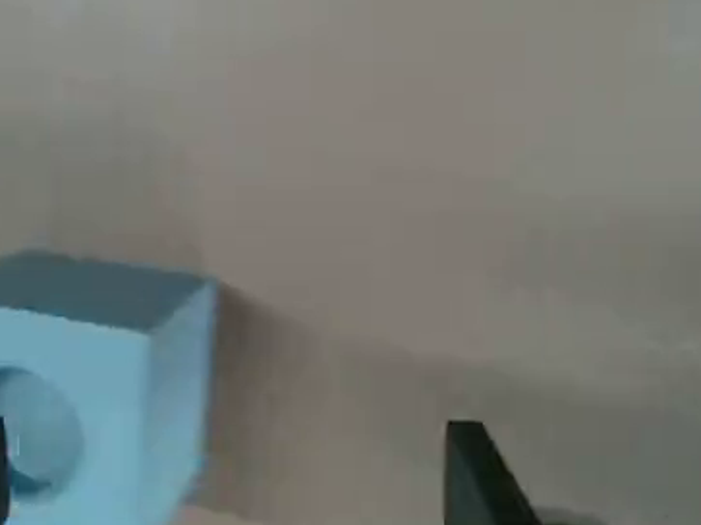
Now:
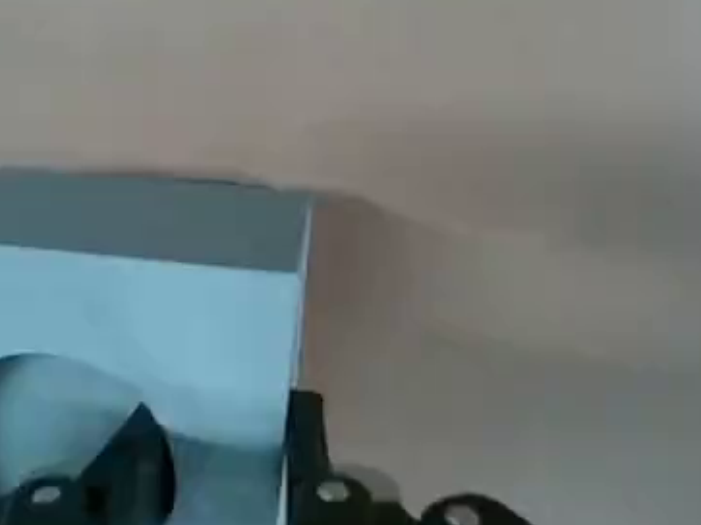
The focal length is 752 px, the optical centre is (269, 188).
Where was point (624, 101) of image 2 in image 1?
[329, 147]
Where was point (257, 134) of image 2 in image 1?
[77, 188]
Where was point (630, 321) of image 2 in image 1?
[359, 314]
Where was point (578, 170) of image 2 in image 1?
[304, 200]
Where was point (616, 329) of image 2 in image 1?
[350, 320]
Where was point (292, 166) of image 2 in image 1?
[104, 210]
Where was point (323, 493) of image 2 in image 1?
on the gripper
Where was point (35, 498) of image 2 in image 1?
on the gripper
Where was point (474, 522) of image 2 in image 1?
on the gripper
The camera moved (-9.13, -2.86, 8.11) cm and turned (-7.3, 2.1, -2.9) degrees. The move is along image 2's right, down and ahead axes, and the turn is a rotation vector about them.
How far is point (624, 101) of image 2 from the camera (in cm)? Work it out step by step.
Match in image 1: (329, 147)
Lens distortion: small
With the camera's turn undone = (329, 147) rotated by (7.3, -2.1, 2.9) degrees = (306, 52)
Shift in x = 306 - 624 = -318 px
Pixels from centre = 306 - 269 = 37 px
Depth = (focal length * move right - pixels from centre * move ahead) / shift = (752 * (-9.13) - 37 * 8.11) / (-318) = (-6865.76 - 300.07) / (-318) = -7165.83 / (-318) = 22.5 cm
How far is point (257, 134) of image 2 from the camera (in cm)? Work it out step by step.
Match in image 1: (77, 188)
Lens distortion: small
With the camera's turn undone = (77, 188) rotated by (7.3, -2.1, 2.9) degrees = (48, 81)
Shift in x = 48 - 257 = -209 px
Pixels from centre = 48 - 269 = -221 px
Depth = (focal length * move right - pixels from centre * move ahead) / shift = (752 * (-9.13) - (-221) * 8.11) / (-209) = (-6865.76 - (-1792.31)) / (-209) = -5073.45 / (-209) = 24.3 cm
